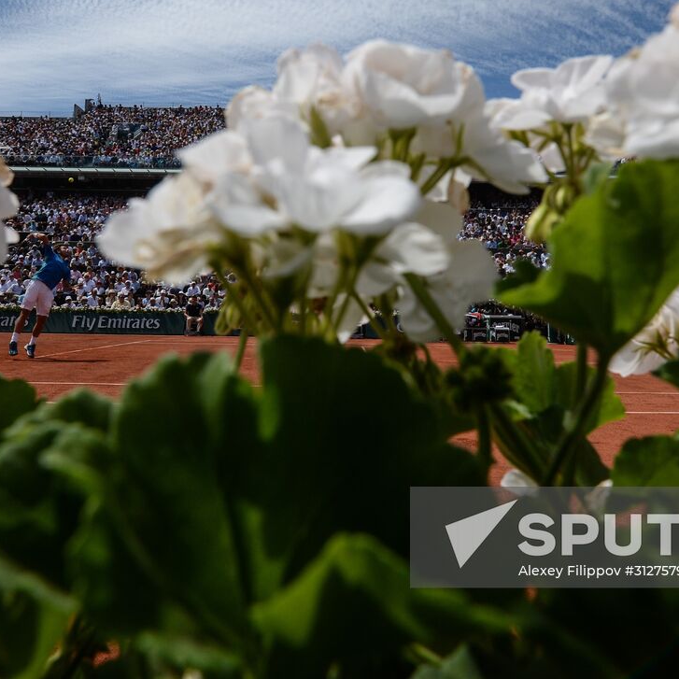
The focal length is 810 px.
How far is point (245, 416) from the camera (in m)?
0.189
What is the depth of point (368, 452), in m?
0.191
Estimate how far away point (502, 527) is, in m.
0.196
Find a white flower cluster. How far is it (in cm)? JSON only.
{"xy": [336, 190], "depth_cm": 18.9}
